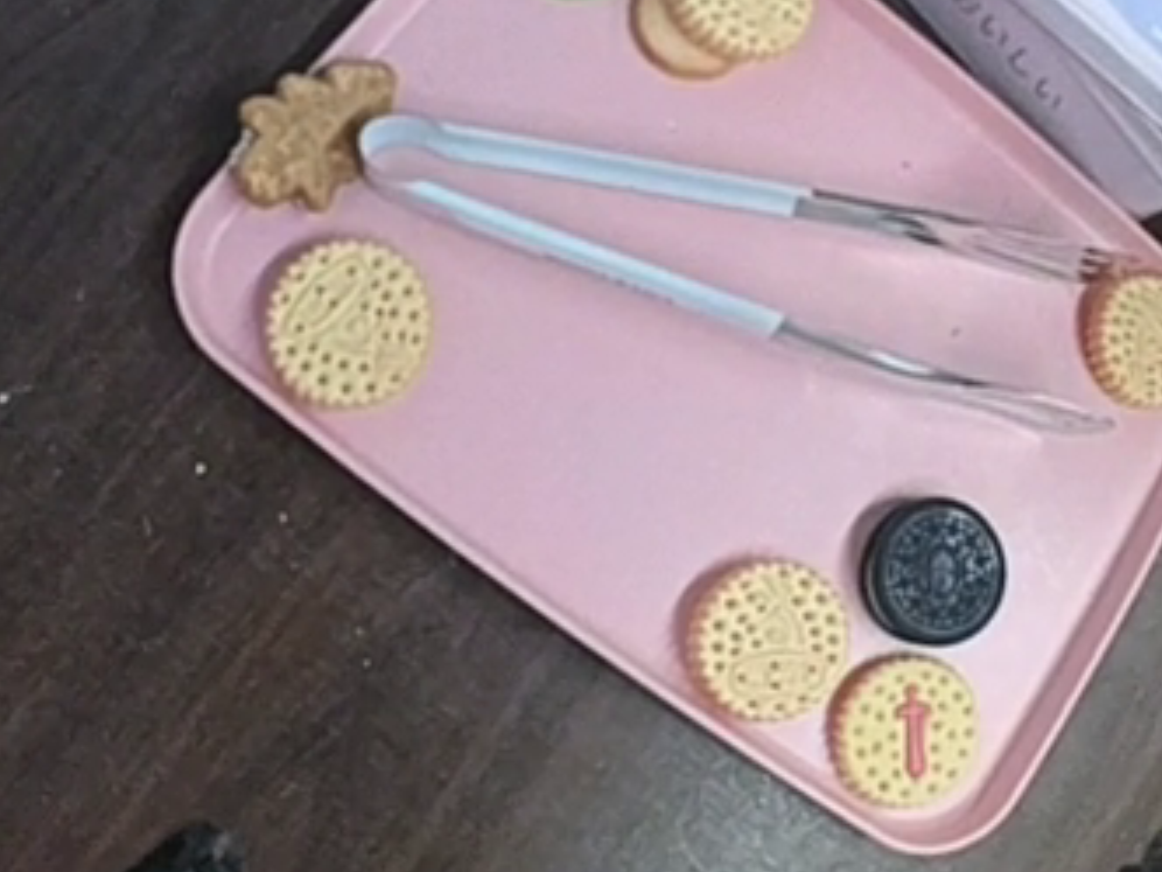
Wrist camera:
**in the frame, does the black cookie at (936, 572) sit left or right of the tan biscuit at (299, 155)?**
right

**In this gripper camera view, is the round tan cookie at (351, 313) narrow enough to fit between fingers that open to 70 millimeters?**
Yes

**The round tan cookie at (351, 313) is where the black cookie at (936, 572) has to end up. Which way does it move, left or right?**
left

